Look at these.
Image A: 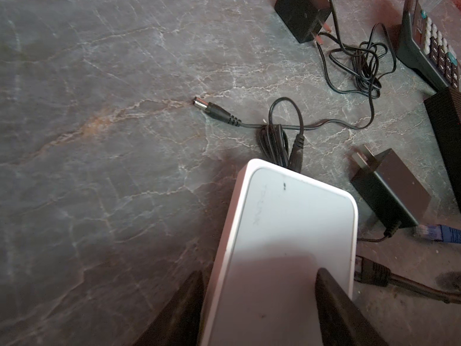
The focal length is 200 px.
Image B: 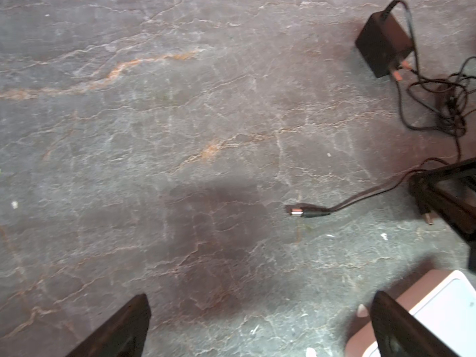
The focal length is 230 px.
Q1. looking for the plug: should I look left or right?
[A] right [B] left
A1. A

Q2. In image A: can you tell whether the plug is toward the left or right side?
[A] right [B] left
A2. A

